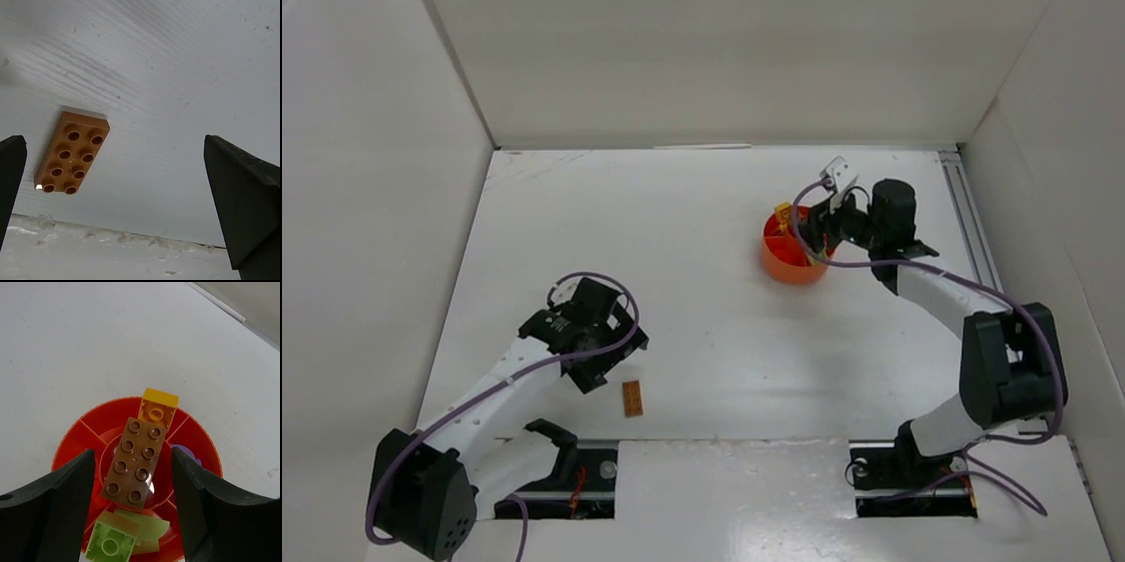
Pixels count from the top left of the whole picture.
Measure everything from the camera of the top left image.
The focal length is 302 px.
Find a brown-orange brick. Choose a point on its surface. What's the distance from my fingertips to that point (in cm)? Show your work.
Where the fingertips would meet: at (112, 141), depth ≈ 14.9 cm
Brown-orange brick: at (72, 152), depth ≈ 19.8 cm
Ahead = object depth - fingertip depth = 19.8 - 14.9 = 4.9 cm
Right of the fingertips ≈ -2.8 cm
Down from the fingertips ≈ 1.3 cm
Straight-line distance = sqrt(ahead^2 + right^2 + down^2) = sqrt(4.9^2 + (-2.8)^2 + 1.3^2) = 5.8 cm
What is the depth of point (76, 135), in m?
0.190
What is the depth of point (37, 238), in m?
0.257
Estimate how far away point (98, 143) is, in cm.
19.5
